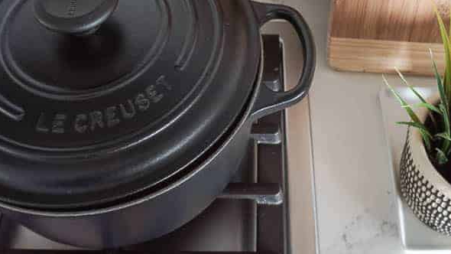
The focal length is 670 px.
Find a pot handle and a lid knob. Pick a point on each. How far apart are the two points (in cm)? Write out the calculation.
Pot handle: at (307, 70), depth ≈ 49.6 cm
Lid knob: at (76, 1), depth ≈ 43.3 cm
Offset in the image plane ≈ 16.1 cm
Depth offset = 49.6 - 43.3 = 6.3 cm
Distance = sqrt(offset in the image plane^2 + depth offset^2) = sqrt(16.1^2 + 6.3^2) = 17.3 cm
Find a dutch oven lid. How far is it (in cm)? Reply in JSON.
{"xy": [85, 70], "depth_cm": 44.4}
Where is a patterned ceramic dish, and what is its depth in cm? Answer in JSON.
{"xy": [444, 195], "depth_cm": 48.7}
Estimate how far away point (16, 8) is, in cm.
47.7
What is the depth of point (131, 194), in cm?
42.5
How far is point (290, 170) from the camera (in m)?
0.563
